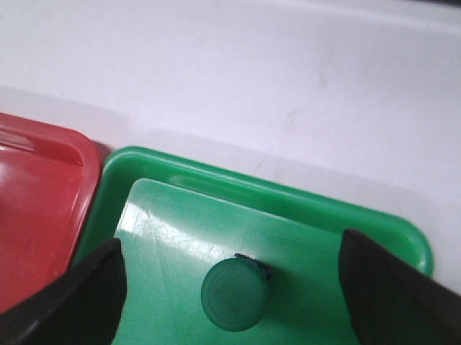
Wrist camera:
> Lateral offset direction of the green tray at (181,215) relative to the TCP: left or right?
left
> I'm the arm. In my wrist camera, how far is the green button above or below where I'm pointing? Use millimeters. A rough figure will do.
down 60
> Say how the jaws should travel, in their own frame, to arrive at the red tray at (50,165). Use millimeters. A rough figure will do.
left 158, down 39 and forward 190
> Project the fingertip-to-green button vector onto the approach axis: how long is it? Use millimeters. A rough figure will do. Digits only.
61
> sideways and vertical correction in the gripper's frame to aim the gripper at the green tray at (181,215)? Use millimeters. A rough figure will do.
left 42 and down 69
